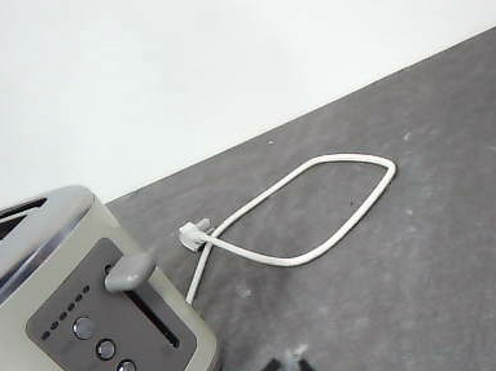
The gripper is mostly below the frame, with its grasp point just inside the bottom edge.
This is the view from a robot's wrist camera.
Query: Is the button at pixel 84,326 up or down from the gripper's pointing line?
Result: down
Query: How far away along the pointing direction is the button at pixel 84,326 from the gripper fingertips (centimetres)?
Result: about 20.2 cm
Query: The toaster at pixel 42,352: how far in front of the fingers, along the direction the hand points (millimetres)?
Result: about 178 mm
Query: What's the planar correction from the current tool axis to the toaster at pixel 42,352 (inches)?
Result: left: 5.7 in, down: 3.9 in
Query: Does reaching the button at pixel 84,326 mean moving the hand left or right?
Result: left
